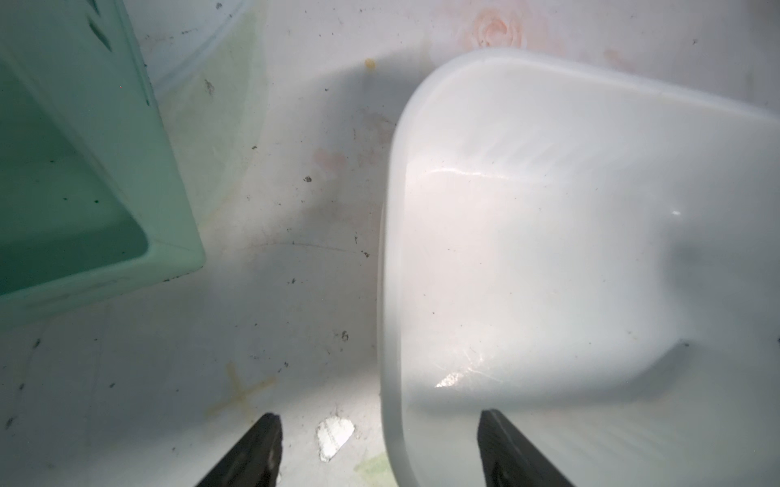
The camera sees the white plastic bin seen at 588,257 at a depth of 7.0 in.
